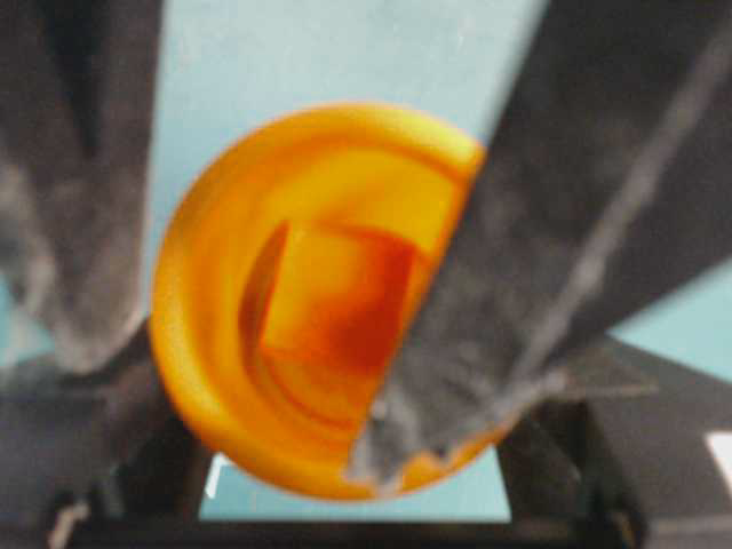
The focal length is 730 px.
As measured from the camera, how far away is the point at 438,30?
0.814 feet

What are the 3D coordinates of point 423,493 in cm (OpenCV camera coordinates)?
(2.2, 7.1, 23.0)

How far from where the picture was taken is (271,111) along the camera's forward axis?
239mm

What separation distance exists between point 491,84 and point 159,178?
4.54 inches

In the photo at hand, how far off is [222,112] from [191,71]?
1.7 cm

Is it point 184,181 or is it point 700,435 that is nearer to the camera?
point 700,435

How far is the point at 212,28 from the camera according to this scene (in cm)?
24.1

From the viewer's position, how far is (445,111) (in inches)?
9.64

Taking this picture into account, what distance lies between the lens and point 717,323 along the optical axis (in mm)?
245

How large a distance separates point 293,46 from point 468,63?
0.06 metres

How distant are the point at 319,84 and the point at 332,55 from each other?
0.01m

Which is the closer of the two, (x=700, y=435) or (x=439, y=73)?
(x=700, y=435)

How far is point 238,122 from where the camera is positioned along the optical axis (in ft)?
0.78

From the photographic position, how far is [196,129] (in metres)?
0.24

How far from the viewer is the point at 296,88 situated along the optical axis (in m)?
0.24

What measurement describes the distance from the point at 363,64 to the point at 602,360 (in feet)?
0.55

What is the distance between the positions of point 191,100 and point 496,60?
0.10 metres

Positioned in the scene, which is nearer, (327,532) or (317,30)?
(327,532)

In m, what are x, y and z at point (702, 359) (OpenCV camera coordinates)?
(0.118, 0.030, 0.244)

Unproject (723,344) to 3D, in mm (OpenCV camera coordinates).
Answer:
(125, 25, 245)

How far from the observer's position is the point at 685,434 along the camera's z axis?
8.4 cm
